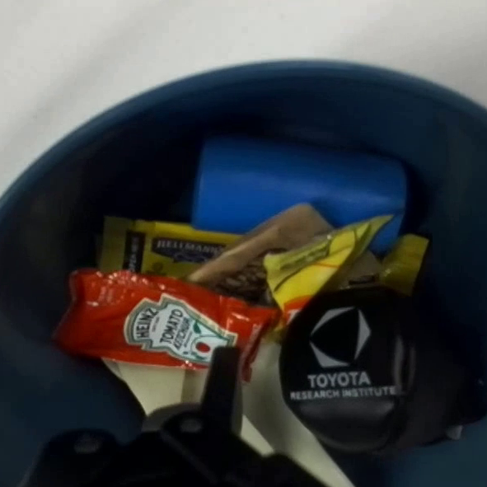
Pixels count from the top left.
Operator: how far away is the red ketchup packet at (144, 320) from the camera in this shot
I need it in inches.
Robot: Maybe 7.0 in.
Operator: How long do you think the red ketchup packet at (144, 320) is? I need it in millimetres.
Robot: I'd put the red ketchup packet at (144, 320) at 55 mm.
